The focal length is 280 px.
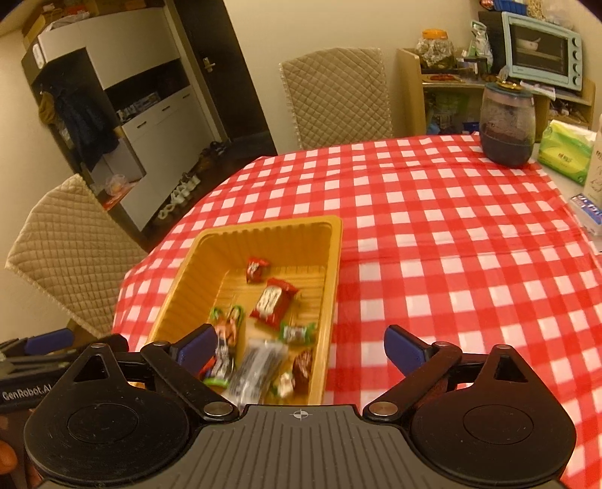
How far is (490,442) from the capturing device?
1.51 inches

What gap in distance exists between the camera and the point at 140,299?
442mm

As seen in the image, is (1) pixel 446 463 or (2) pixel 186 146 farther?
(2) pixel 186 146

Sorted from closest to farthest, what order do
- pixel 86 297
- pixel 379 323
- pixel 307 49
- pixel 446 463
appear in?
pixel 446 463
pixel 379 323
pixel 86 297
pixel 307 49

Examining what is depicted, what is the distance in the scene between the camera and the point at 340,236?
0.33 meters

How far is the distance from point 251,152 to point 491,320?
287.3 cm

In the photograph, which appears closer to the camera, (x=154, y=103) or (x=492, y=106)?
(x=492, y=106)

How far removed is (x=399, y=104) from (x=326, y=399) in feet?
4.51

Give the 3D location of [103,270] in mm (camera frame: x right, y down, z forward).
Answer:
(-710, 38, 838)

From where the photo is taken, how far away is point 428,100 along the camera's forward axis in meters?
1.11

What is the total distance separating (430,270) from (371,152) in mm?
358

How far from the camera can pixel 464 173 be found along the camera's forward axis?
453 mm

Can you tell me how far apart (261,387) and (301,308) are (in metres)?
0.12

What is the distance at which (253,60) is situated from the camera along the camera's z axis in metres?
1.16

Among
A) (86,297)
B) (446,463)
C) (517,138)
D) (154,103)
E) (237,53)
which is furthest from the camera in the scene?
(237,53)

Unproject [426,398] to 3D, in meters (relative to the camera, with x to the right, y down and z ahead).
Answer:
(0.034, 0.037, 0.063)

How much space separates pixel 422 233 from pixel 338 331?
0.634 feet

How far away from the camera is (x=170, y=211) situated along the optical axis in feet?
7.26

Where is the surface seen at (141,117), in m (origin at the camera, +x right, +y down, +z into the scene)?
(-1.375, -1.230, 1.929)

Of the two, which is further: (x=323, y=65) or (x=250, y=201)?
(x=323, y=65)

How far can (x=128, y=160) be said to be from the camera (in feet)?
6.25

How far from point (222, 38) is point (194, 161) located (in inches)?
56.85

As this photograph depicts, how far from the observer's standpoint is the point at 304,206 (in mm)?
504
